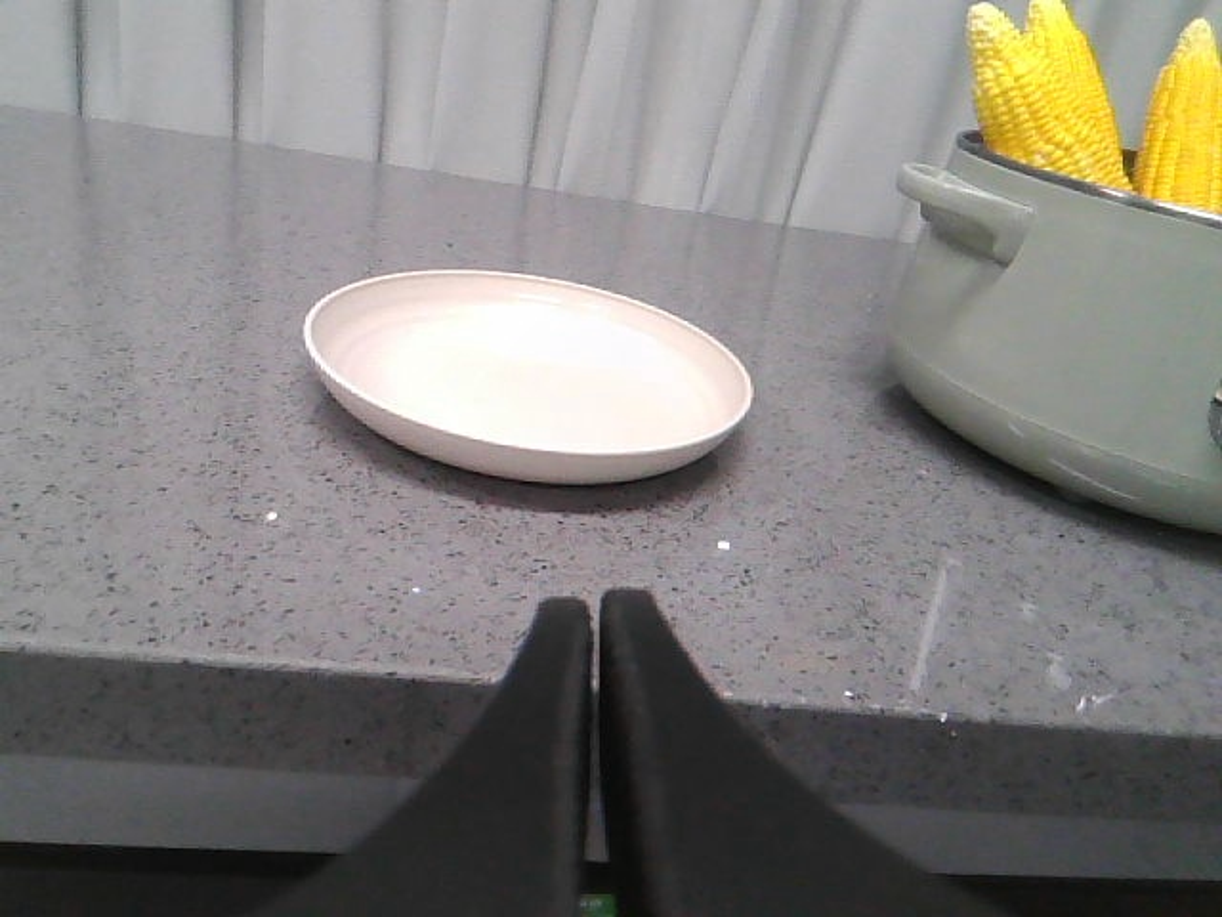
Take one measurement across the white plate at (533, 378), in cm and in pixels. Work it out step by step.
True span ≈ 18.4 cm
Opposite edges: (305, 341), (745, 414)
Apparent span = √((745 - 305)² + (414 - 341)²) = 446 px
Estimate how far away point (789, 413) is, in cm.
47.1
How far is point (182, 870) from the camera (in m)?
0.300
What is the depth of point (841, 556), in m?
0.357
